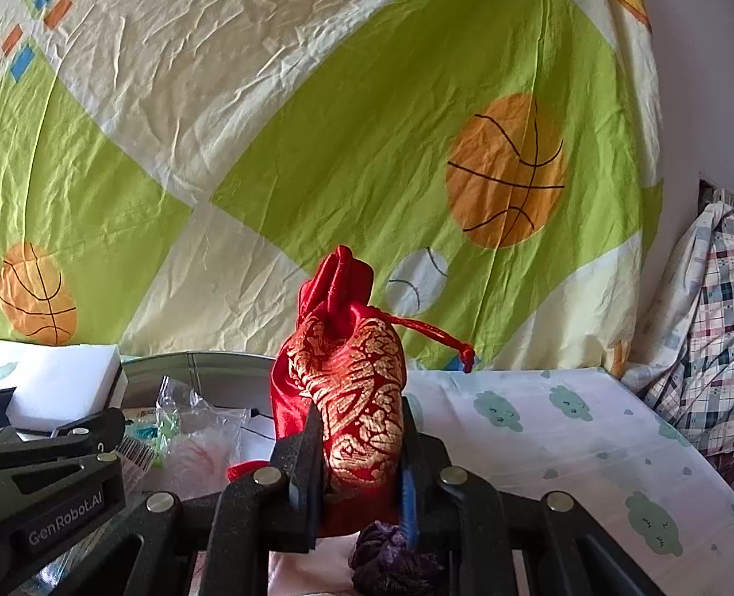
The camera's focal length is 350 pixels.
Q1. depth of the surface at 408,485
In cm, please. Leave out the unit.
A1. 7.6

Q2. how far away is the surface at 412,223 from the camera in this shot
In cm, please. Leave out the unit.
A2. 33.5

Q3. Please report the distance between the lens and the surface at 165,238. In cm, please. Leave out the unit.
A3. 30.3

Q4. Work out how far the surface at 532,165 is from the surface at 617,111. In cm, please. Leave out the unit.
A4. 13.7

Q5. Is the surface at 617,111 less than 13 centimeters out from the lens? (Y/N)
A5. N

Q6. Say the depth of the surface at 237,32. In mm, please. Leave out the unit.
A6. 237

